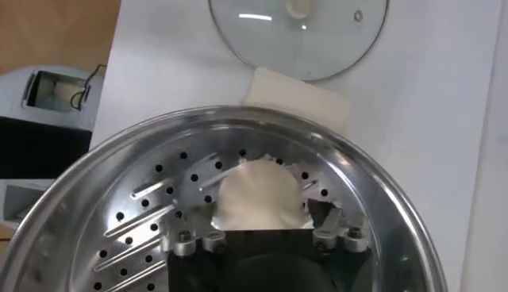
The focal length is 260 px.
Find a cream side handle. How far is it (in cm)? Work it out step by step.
Position in the image: (294, 97)
Edge pixels: (251, 85), (348, 115)
Span in the image = sqrt((348 - 251)^2 + (115 - 85)^2) = 102 px
Physical span: about 7.5 cm
Distance from the camera = focal length * physical span / span in the image = 260 * 7.5 / 102 = 19.1 cm
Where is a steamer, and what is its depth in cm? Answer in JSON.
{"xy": [119, 167], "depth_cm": 21.9}
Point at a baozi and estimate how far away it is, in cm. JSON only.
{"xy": [259, 198], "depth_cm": 22.7}
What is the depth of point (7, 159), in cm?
67.1
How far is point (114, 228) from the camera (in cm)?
23.3
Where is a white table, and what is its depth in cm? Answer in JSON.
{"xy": [429, 135], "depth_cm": 41.7}
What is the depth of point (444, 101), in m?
0.42
